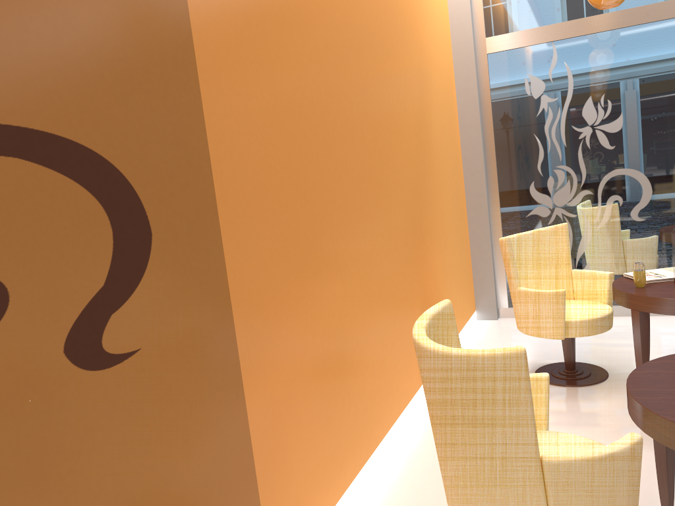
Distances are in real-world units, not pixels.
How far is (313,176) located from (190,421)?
4.08 feet

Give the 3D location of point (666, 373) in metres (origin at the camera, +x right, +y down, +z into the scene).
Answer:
(1.22, 0.45, 2.16)

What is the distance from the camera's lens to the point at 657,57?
191 inches

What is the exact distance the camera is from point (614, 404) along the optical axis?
3.50 meters

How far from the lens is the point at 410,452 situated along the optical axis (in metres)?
3.21

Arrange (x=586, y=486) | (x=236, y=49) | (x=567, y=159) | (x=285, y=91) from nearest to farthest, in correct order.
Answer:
(x=586, y=486)
(x=236, y=49)
(x=285, y=91)
(x=567, y=159)

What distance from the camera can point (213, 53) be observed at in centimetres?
195

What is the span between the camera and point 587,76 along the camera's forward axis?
5.08 metres

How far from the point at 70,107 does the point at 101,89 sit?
12 cm

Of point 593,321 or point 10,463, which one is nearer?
point 10,463

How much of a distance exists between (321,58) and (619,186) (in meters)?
3.50

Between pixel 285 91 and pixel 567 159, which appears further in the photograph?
pixel 567 159

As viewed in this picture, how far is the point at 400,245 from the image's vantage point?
12.0 feet

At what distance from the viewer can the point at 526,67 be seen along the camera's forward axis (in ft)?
17.3

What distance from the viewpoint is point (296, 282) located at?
2.39 m

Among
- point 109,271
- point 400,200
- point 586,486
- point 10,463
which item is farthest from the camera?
point 400,200

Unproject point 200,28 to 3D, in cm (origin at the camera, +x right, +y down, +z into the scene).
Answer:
(-44, -73, 189)

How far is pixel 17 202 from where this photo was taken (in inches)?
49.5

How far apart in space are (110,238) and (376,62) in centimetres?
239

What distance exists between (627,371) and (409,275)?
167cm

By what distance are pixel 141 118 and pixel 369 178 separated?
5.80ft

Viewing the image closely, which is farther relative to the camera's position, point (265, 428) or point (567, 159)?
point (567, 159)

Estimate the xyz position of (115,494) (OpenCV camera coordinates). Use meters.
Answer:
(-0.55, 0.60, 1.46)
